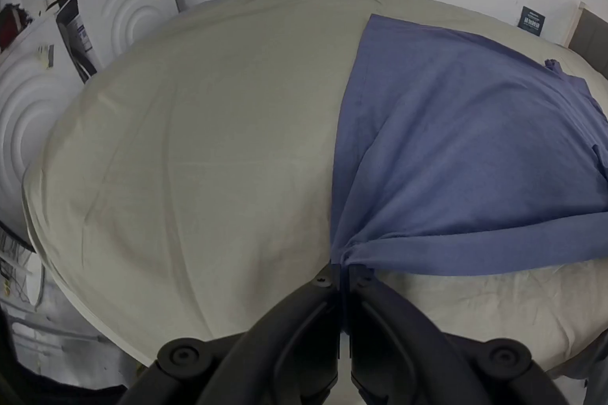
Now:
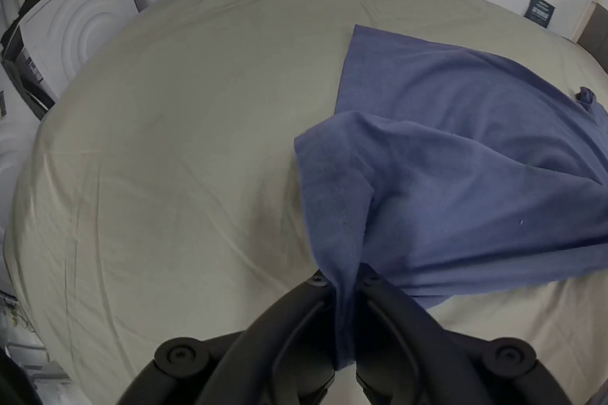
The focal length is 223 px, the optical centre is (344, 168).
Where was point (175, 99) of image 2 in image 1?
[244, 47]
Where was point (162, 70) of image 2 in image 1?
[226, 36]
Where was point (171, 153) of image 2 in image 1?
[245, 67]
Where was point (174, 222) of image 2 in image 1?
[248, 95]
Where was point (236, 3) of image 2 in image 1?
[278, 5]
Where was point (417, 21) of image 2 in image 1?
[417, 18]
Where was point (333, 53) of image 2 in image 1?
[359, 30]
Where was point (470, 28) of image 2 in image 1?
[459, 25]
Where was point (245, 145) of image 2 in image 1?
[304, 62]
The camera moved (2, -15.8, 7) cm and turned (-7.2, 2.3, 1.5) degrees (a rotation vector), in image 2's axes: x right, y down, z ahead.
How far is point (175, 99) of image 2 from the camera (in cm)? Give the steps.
Same point in image 1: (244, 47)
Lens distortion: too large to triangulate
Depth ≈ 21.8 cm
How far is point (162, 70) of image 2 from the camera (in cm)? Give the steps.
Same point in image 1: (226, 36)
Lens distortion: too large to triangulate
Depth ≈ 25.1 cm
